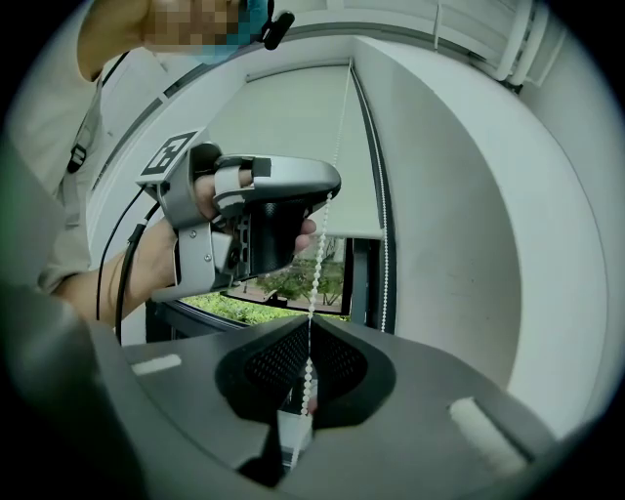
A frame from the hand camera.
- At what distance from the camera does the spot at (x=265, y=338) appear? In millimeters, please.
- about 68 millimetres
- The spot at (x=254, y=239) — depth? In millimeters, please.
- about 137 millimetres
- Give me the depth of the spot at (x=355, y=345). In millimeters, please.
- about 65 millimetres
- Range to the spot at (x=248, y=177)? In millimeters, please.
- about 100 millimetres
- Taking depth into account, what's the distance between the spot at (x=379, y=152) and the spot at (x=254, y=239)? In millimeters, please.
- about 422 millimetres
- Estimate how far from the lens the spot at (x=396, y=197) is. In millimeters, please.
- about 297 millimetres
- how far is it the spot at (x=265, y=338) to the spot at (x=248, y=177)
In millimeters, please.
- about 108 millimetres
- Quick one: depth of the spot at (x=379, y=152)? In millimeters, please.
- about 359 millimetres
